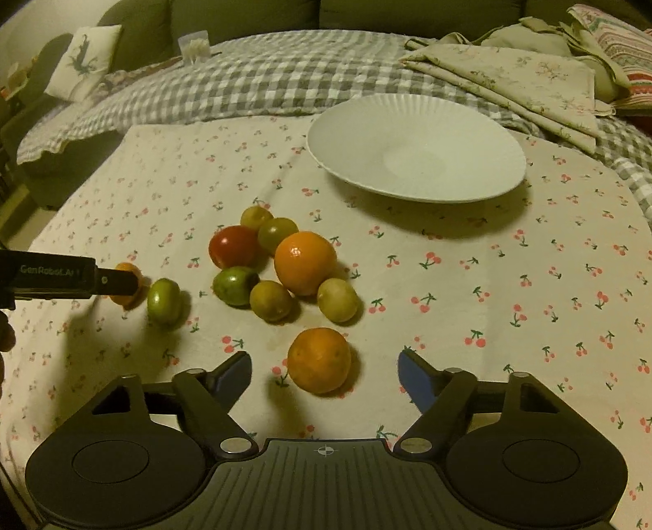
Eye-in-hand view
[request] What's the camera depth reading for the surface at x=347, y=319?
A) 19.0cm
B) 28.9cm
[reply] A
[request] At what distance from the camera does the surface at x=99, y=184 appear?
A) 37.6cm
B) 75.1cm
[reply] A
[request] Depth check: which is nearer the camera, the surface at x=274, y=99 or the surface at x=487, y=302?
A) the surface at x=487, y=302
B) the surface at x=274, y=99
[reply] A
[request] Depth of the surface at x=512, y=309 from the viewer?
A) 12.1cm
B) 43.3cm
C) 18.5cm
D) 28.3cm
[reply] C
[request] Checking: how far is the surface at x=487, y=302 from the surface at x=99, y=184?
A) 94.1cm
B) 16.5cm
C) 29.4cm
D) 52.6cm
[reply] D
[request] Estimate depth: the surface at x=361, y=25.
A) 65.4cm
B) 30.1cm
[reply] A
